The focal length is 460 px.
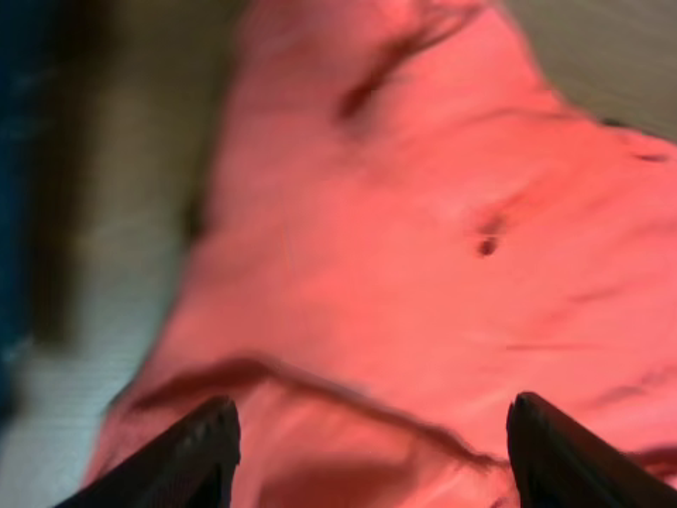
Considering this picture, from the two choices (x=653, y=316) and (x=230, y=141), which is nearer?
(x=230, y=141)

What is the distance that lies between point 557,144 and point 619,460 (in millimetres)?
250

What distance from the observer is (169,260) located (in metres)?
0.216

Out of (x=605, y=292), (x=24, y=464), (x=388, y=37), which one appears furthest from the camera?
(x=605, y=292)

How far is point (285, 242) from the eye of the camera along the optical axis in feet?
0.755

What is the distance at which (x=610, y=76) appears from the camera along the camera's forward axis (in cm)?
28.2

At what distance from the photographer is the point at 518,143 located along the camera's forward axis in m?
0.265

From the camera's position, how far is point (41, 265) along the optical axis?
203mm

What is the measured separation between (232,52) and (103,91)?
0.192ft

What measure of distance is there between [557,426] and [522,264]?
0.210 metres

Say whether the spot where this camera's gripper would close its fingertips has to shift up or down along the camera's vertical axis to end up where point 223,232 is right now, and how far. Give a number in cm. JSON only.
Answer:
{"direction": "up", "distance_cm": 4.4}

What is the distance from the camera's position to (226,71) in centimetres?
21.9

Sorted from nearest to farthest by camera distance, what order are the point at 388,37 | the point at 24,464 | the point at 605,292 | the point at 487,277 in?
the point at 24,464 → the point at 388,37 → the point at 487,277 → the point at 605,292

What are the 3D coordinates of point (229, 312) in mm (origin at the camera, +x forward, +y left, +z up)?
(224, 52, -28)

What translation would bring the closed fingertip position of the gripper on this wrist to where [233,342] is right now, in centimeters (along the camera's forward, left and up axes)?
(13.0, 5.7, -0.9)

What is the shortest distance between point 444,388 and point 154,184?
18.6cm

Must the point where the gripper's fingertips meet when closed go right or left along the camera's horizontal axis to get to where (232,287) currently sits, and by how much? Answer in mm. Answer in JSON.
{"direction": "left", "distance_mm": 57}

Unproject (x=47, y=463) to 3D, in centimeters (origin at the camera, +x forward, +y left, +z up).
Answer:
(20.6, 12.5, -9.1)

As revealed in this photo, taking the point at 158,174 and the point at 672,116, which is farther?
the point at 672,116

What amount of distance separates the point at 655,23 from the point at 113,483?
1.251 ft

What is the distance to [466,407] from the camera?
0.262 m

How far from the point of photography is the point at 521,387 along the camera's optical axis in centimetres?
27.2

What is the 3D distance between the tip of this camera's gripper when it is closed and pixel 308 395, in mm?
148

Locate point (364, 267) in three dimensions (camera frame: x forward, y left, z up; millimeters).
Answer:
(242, -14, -7)

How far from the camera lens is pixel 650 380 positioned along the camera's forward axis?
0.302 metres

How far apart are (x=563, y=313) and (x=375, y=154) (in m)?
0.156
